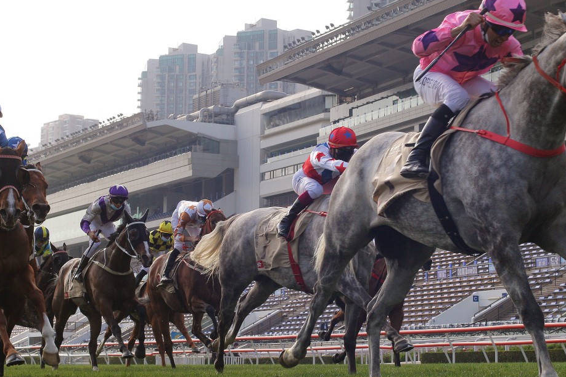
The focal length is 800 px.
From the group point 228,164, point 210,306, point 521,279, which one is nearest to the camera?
point 521,279

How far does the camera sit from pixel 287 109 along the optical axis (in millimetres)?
60205

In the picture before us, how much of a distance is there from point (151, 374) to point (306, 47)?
137ft

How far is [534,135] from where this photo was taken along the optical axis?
17.0 feet

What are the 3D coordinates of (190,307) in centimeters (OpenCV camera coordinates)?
(-145, 185, 1268)

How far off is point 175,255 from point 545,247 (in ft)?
28.9

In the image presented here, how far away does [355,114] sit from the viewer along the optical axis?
48.2 m

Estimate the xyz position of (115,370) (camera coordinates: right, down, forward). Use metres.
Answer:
(-2.36, 2.57, 11.51)

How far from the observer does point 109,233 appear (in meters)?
13.3

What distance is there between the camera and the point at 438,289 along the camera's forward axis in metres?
25.8

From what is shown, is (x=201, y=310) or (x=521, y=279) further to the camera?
(x=201, y=310)

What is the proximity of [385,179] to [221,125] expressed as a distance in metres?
58.0

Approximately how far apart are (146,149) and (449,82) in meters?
64.5

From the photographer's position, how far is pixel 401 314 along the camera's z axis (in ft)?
32.9

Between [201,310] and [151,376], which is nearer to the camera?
[151,376]

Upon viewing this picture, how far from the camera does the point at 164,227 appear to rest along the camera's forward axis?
48.3 ft

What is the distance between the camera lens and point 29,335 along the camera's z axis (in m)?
38.8

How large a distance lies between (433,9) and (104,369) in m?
30.8

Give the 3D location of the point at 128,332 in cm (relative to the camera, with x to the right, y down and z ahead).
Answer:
(-597, 557, 3153)

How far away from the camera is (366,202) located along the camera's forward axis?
21.7ft

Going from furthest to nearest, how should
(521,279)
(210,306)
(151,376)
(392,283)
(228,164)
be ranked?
1. (228,164)
2. (210,306)
3. (151,376)
4. (392,283)
5. (521,279)

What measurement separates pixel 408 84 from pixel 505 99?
41905 mm

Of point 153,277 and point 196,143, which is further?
point 196,143
